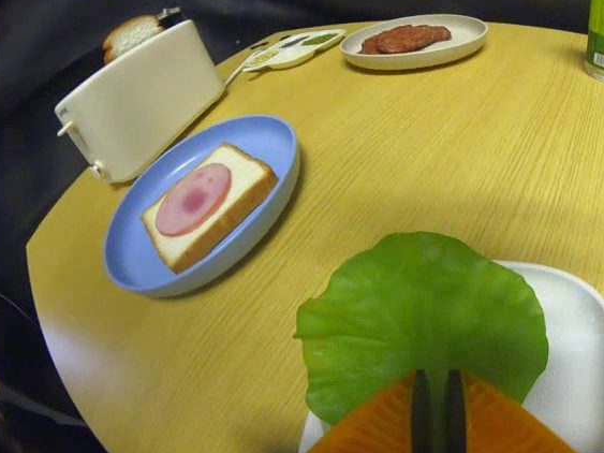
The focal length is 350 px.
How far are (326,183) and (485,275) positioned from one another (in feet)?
0.511

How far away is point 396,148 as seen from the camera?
0.875 feet

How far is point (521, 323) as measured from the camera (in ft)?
0.400

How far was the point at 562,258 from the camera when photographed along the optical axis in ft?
0.488

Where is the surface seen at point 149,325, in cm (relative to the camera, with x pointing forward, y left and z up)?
(24.9, 12.8, -8.2)

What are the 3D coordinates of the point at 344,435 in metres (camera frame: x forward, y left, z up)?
(0.092, -0.006, -0.073)

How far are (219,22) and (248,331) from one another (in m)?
1.060

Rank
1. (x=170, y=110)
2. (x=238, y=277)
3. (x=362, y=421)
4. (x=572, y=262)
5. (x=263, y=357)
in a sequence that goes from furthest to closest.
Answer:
(x=170, y=110)
(x=238, y=277)
(x=263, y=357)
(x=572, y=262)
(x=362, y=421)

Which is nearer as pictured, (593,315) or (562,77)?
(593,315)

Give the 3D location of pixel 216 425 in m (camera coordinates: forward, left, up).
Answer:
(0.174, 0.065, -0.127)

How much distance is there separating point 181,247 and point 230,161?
96mm

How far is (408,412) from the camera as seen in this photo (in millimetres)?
100

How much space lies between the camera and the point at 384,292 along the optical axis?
0.157 metres

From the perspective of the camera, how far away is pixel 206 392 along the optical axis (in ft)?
0.627

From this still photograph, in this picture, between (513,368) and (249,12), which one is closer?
(513,368)

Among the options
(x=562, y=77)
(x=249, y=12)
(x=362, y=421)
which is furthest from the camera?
(x=249, y=12)

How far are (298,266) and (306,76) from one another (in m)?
0.353

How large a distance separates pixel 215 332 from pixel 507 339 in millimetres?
174

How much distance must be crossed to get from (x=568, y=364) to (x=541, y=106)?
256 millimetres

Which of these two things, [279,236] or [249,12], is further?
[249,12]

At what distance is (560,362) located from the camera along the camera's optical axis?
114mm

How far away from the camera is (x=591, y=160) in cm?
18.2

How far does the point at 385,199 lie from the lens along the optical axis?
0.761ft
